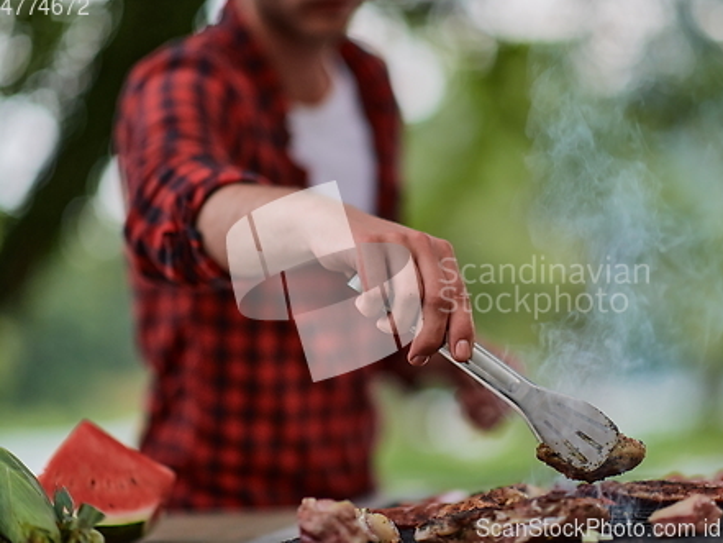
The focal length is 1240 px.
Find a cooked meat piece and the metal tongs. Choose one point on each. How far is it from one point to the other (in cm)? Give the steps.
Cooked meat piece: at (671, 491), depth ≈ 102.1 cm
Metal tongs: at (541, 407), depth ≈ 91.8 cm
Difference in the image plane ≈ 14.2 cm
Depth difference = 102.1 - 91.8 = 10.3 cm
Total distance = √(difference in the image plane² + depth difference²) = √(14.2² + 10.3²) = 17.5 cm
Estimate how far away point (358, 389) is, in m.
1.474
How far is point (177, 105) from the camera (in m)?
1.187
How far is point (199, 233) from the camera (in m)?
1.029
